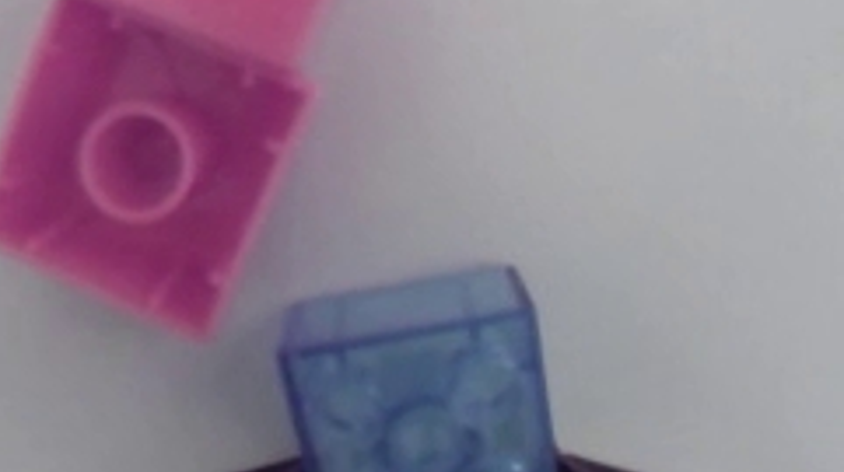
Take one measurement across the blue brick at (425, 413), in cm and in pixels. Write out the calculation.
Physical span ≈ 3.1 cm
Edges: (298, 437), (546, 392)
Span in the image = √((546 − 298)² + (437 − 392)²) = 252 px
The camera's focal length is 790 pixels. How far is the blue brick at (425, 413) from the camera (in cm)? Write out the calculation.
Depth = focal length × physical span / span in the image = 790 × 3.1 / 252 = 9.7 cm
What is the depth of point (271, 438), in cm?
11.4
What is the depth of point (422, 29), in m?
0.103
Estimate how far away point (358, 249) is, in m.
0.109
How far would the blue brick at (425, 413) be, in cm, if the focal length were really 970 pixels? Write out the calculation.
Depth = focal length × physical span / span in the image = 970 × 3.1 / 252 = 11.9 cm
